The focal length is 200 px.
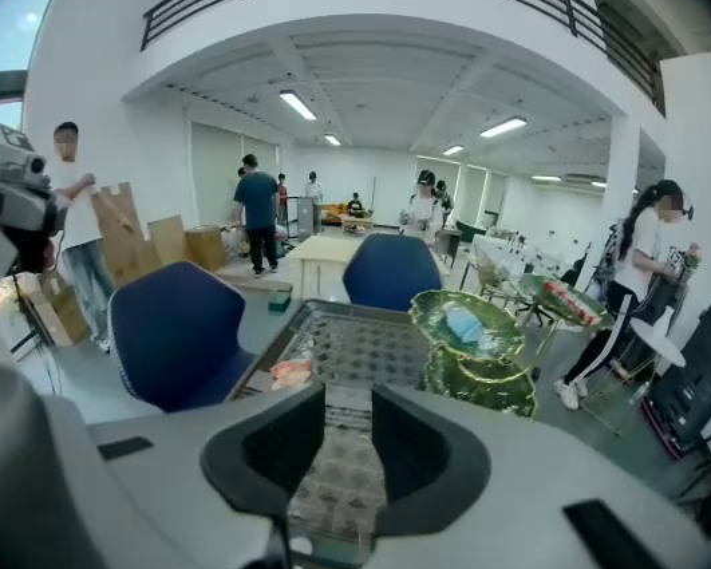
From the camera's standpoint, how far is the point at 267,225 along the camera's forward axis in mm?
2616

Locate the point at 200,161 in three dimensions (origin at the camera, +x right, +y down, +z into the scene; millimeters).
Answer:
(-2675, -2148, 2645)

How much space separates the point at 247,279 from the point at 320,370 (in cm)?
264.3

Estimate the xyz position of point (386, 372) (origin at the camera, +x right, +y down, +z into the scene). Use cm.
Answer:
(7.2, 20.6, 44.3)

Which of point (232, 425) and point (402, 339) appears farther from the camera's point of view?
point (402, 339)

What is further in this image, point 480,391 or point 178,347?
point 178,347

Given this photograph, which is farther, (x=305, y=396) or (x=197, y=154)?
(x=197, y=154)

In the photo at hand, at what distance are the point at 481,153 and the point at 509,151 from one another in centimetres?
86.9

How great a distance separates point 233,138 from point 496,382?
5.231 metres

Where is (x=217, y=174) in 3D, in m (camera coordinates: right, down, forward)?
(-2.646, -2.130, 3.152)

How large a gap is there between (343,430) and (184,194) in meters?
3.874

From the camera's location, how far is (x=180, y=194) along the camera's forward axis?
2.404m

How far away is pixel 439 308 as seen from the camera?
370 mm

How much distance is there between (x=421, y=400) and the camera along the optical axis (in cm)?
8.4

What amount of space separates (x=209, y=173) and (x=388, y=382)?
437.4 centimetres

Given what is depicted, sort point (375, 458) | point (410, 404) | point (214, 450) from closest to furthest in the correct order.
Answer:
point (214, 450) < point (410, 404) < point (375, 458)

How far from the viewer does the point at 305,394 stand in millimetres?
93

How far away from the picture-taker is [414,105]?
2687mm

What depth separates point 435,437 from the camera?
6.1 cm

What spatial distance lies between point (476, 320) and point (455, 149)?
5471 millimetres

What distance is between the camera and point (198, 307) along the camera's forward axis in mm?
538

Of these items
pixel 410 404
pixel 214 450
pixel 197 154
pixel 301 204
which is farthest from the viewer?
pixel 301 204

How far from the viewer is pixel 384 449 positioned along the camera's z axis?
9.2 centimetres
